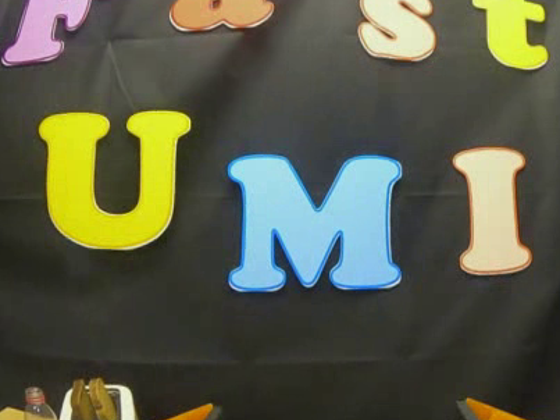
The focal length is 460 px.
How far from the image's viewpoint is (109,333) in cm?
86.1

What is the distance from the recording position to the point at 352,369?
85.9 centimetres

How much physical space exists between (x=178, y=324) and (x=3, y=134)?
644 millimetres

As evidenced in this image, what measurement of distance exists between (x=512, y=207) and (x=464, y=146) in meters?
0.188

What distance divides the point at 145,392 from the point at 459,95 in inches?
40.15

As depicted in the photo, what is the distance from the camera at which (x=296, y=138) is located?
3.004ft

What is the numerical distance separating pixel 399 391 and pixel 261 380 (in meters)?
0.290

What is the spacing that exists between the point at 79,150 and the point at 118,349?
0.481 metres

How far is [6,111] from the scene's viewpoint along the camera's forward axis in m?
0.899

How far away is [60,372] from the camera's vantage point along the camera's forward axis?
849mm

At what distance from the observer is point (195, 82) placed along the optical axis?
3.032ft

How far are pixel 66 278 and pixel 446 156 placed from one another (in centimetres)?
87.3

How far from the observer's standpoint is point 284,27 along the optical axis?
94.9 centimetres

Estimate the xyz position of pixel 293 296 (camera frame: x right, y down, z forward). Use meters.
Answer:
(0.026, 0.196, 0.880)

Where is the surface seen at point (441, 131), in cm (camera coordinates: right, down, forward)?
(35.0, -19.9, 92.8)

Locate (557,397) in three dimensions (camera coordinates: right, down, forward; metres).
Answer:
(0.618, 0.485, 0.790)

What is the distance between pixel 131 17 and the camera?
946mm

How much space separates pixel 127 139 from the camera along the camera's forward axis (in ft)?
2.977
